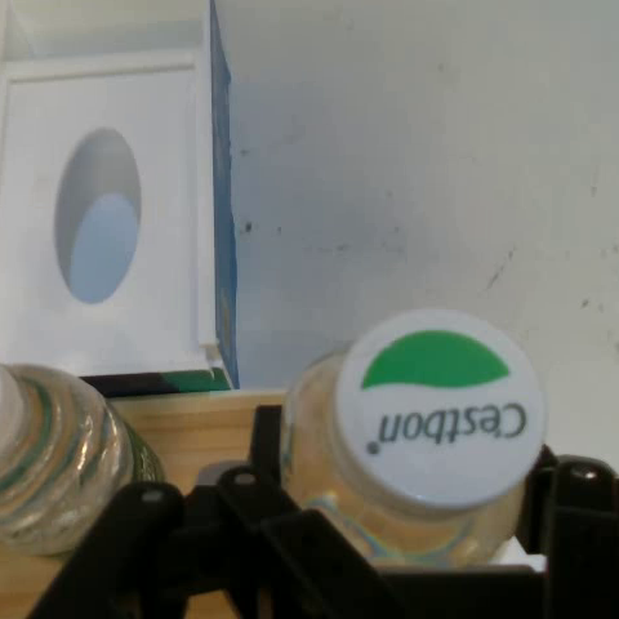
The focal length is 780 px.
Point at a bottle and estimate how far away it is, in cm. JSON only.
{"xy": [413, 435], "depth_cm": 13.6}
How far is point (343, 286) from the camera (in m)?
0.403
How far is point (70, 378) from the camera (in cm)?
24.8
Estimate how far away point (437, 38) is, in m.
0.456
